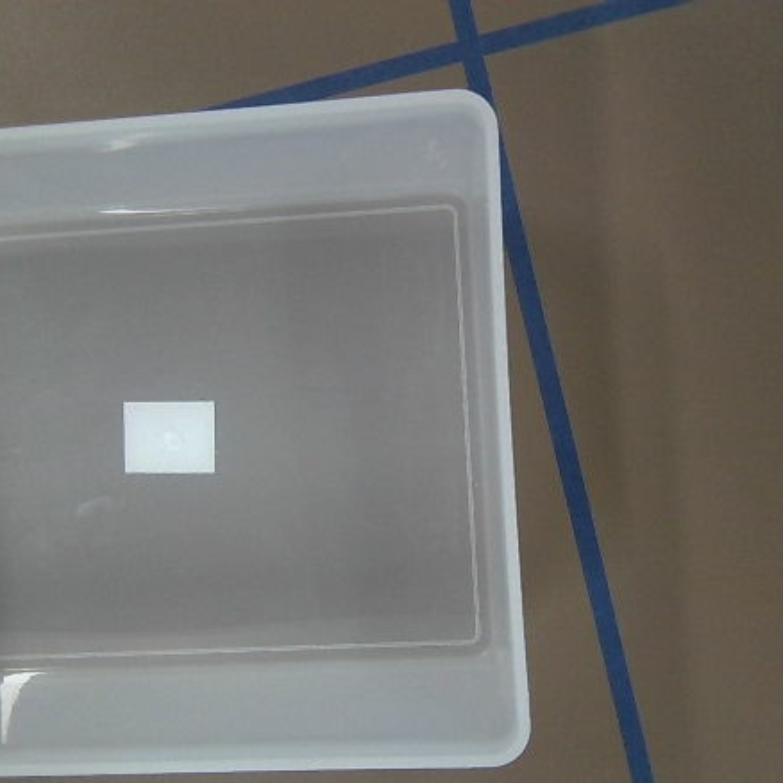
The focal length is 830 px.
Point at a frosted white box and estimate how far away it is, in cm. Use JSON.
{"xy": [283, 272], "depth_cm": 39.6}
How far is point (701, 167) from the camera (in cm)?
38.3
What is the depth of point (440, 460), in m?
0.394
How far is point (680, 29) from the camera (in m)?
0.382
